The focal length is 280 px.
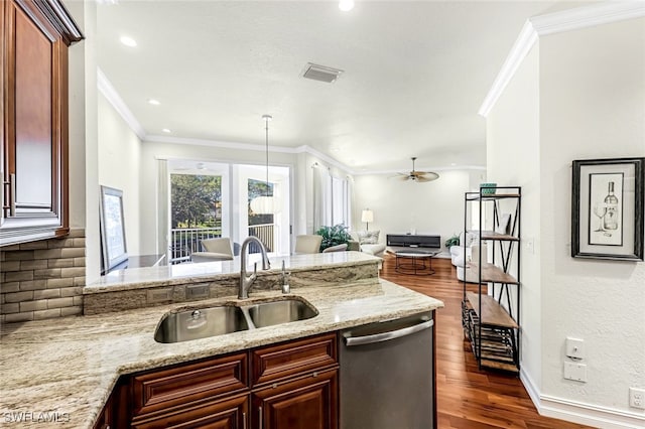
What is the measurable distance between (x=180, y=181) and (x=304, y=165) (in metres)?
2.33

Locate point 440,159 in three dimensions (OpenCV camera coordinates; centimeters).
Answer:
(293, -136, 693)

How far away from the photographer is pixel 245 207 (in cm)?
568

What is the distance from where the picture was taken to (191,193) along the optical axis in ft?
17.4

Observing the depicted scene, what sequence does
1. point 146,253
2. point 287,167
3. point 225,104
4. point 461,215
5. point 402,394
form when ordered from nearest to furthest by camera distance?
point 402,394 → point 225,104 → point 146,253 → point 287,167 → point 461,215

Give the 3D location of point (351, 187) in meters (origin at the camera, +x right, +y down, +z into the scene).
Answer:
(0.90, -0.84, 8.80)

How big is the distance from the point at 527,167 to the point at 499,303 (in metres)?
1.45

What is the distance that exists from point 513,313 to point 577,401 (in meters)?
0.72

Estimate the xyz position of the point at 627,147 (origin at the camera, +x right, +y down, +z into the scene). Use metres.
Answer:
(1.93, -0.42, 1.78)

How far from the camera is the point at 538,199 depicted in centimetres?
200

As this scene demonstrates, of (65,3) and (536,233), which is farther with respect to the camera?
(536,233)

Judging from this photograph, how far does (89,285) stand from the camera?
1.48 metres

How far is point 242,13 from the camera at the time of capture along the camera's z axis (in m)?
1.79

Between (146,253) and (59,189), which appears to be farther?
(146,253)

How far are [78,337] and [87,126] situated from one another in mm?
1050

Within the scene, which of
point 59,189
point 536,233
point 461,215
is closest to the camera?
point 59,189

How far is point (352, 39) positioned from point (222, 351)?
2154mm

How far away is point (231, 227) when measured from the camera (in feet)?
17.5

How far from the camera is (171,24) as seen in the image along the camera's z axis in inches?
74.4

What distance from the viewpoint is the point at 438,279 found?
18.7ft

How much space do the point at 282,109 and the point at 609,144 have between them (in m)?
2.98

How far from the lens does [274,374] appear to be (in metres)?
1.23

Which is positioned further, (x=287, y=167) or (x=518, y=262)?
(x=287, y=167)
